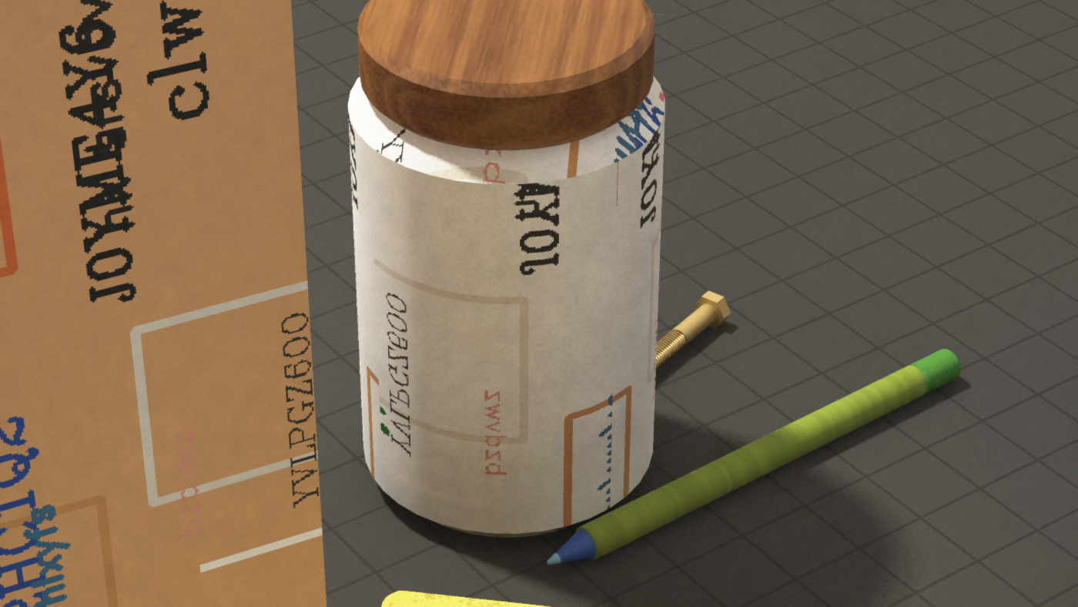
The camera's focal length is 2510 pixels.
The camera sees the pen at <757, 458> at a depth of 0.56 meters.
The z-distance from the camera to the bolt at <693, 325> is 0.61 meters.
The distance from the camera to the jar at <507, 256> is 0.50 meters.
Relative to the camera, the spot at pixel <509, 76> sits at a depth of 0.49 meters.
